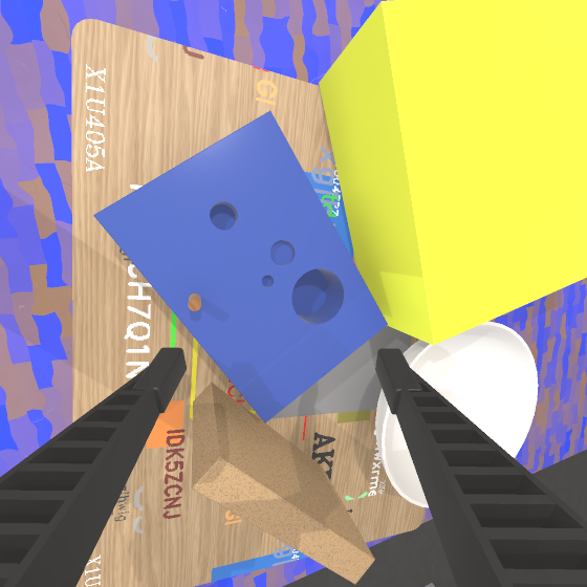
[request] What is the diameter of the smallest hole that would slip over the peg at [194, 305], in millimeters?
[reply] 7
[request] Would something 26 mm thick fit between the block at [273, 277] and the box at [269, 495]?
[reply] no
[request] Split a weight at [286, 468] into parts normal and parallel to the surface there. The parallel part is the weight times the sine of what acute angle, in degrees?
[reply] 90
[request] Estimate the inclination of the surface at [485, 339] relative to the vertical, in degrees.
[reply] 36
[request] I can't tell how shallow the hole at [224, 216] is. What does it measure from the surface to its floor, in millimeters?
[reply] 12
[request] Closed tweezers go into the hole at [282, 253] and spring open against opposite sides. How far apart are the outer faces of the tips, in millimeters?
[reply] 17
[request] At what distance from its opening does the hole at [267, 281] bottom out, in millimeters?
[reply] 5
